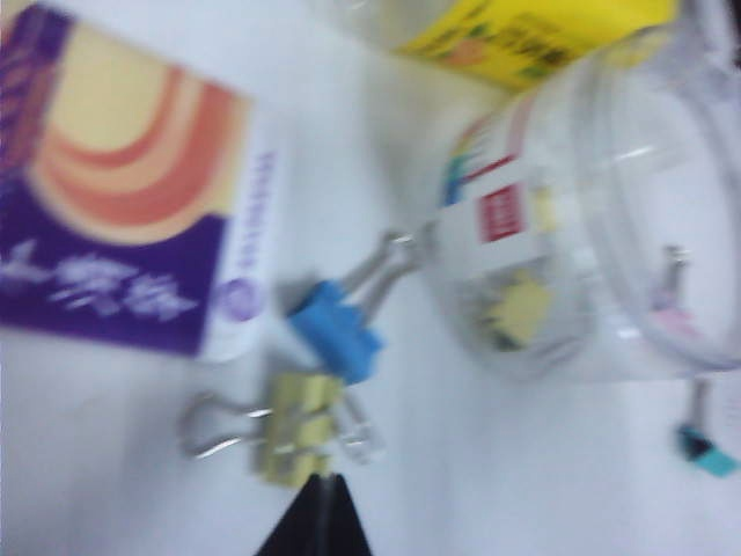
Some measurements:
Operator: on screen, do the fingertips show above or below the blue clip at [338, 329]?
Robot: below
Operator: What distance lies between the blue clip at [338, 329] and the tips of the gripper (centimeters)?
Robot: 4.8 cm
